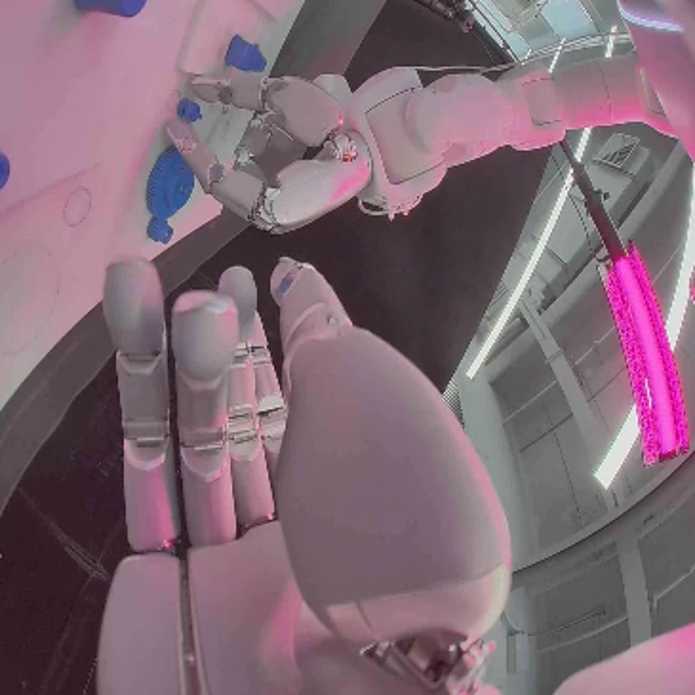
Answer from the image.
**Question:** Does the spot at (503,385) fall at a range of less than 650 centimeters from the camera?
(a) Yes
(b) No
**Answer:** (a)

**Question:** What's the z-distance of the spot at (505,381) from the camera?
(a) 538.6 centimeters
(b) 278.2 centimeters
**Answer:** (b)

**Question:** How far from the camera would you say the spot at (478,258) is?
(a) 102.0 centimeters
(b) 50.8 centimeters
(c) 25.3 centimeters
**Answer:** (a)

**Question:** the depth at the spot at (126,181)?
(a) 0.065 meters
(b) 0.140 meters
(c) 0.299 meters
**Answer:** (b)

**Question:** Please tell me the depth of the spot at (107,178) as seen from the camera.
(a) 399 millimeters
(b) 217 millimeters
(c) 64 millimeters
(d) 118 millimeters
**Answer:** (d)

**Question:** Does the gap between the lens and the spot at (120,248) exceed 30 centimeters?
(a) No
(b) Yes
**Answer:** (a)

